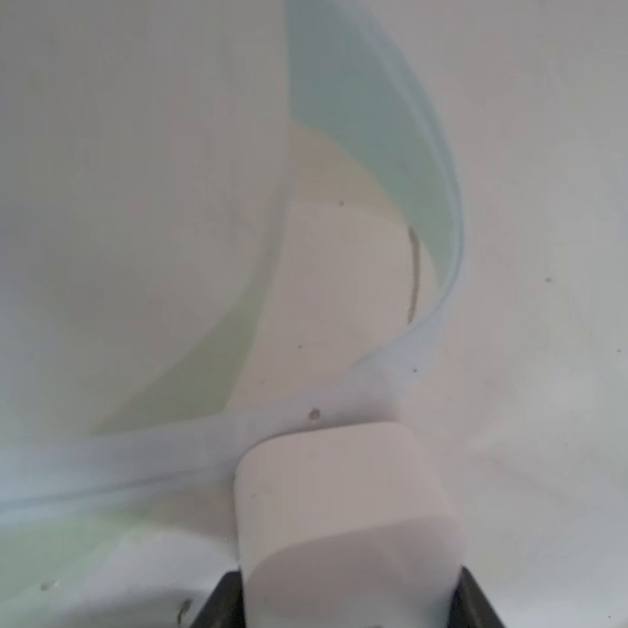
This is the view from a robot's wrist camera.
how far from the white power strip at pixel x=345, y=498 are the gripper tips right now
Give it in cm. 3.3 cm
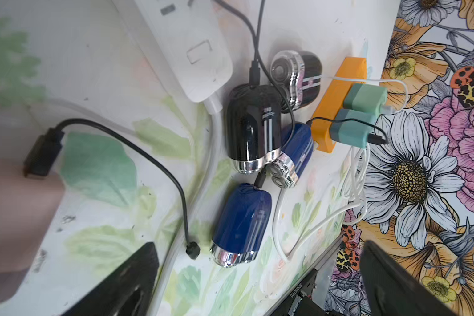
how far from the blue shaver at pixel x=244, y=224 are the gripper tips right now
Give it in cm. 9.9 cm
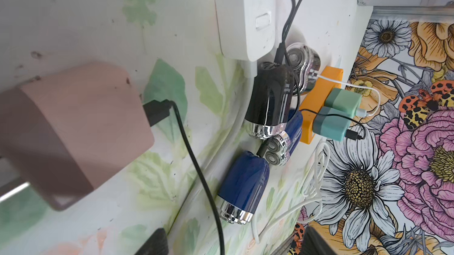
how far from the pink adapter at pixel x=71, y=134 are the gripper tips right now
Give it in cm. 7.9 cm
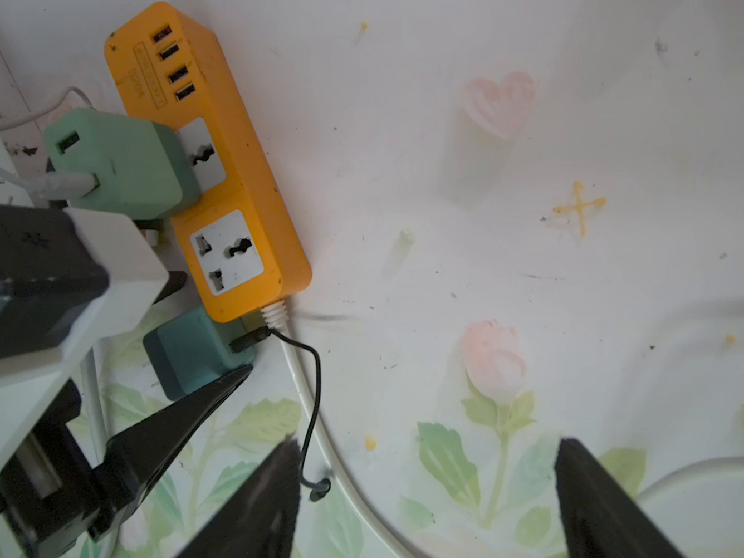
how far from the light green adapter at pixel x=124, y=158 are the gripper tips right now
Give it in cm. 17.1 cm
